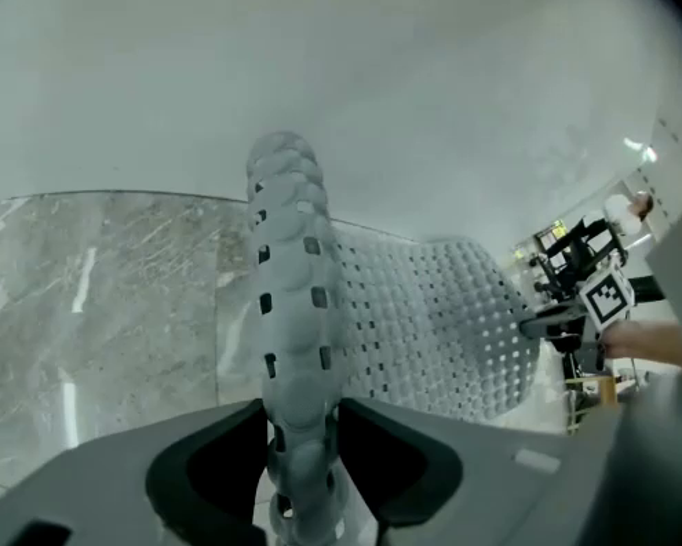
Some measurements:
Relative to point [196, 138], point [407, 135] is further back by 57 mm.
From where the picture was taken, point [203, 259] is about 193 mm away.
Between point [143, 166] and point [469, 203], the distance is 472 mm.
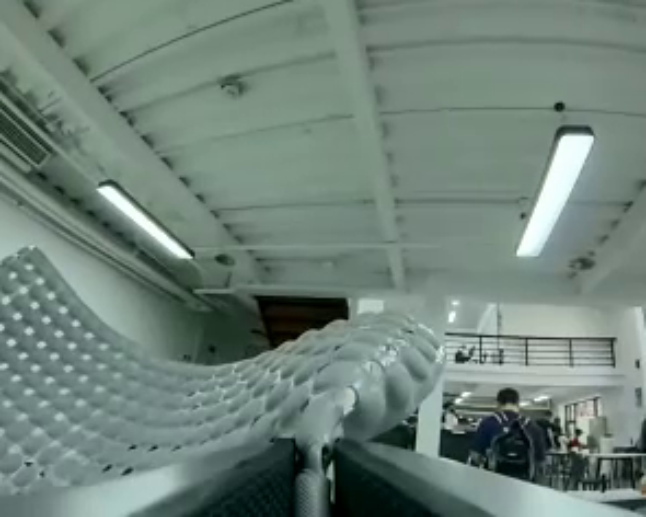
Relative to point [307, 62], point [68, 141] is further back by 622 mm.
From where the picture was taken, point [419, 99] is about 1659 mm away.
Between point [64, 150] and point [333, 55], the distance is 2178 mm.
